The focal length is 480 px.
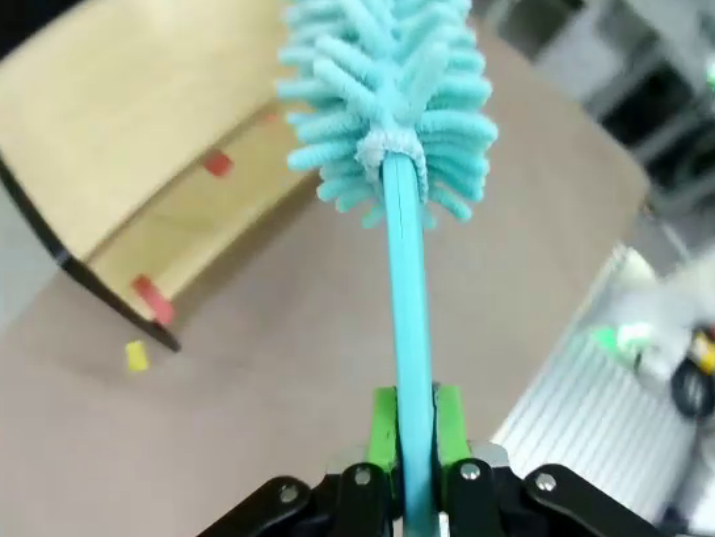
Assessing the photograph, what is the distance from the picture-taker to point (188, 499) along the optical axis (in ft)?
1.684

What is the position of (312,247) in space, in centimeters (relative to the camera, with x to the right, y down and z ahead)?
(-6.1, -2.8, 64.3)

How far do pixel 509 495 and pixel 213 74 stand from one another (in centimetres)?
31.1

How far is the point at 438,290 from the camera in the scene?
657mm

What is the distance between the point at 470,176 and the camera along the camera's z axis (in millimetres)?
146

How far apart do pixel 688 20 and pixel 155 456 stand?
199.1cm

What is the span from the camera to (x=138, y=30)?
1.003ft

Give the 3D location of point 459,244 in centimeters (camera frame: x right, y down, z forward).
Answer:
(15.0, -3.5, 68.6)

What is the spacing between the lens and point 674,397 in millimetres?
832

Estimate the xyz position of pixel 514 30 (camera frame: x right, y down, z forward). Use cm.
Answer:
(82.7, -128.3, 224.2)

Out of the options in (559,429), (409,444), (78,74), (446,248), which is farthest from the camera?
(559,429)

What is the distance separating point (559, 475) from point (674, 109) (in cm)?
279.9

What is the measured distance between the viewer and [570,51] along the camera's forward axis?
1.791 meters

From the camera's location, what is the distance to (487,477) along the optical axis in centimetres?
9.6

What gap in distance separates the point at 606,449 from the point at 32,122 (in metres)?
0.978

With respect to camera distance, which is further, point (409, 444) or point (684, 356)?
point (684, 356)

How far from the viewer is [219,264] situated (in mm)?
612

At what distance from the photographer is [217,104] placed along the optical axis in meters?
0.296

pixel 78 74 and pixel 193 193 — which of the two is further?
pixel 193 193

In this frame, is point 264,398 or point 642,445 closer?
point 264,398

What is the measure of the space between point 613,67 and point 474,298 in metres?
1.676

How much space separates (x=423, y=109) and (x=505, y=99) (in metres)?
0.757

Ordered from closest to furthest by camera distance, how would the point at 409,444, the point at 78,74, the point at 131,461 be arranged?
the point at 409,444, the point at 78,74, the point at 131,461
